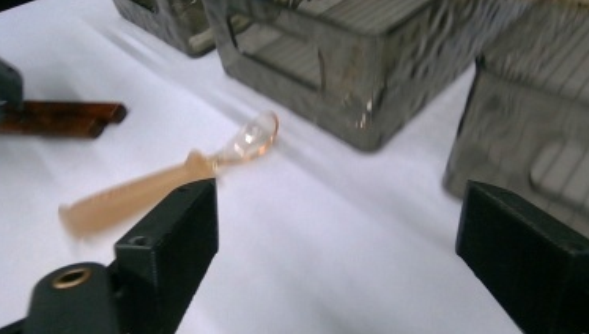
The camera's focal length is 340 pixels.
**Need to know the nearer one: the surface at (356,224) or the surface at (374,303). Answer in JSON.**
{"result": "surface at (374,303)"}

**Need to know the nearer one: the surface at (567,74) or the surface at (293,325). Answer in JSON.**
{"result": "surface at (293,325)"}

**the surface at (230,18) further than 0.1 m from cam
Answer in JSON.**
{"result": true}

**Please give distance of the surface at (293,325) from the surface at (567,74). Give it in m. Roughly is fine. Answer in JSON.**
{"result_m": 0.25}

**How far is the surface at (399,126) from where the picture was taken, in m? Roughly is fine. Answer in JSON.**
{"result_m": 0.21}

